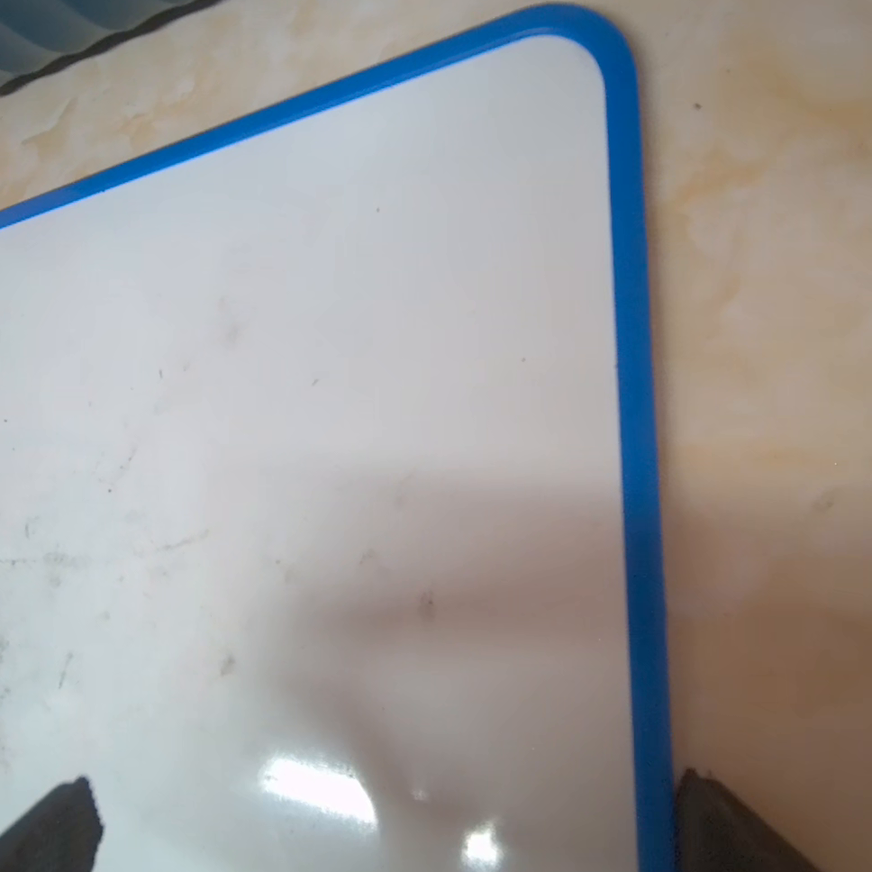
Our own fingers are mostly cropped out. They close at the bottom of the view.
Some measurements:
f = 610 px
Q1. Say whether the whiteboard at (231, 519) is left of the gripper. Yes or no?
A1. Yes

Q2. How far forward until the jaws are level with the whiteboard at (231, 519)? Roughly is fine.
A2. Approx. 66 millimeters

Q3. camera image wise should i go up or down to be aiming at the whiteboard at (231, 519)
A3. Up

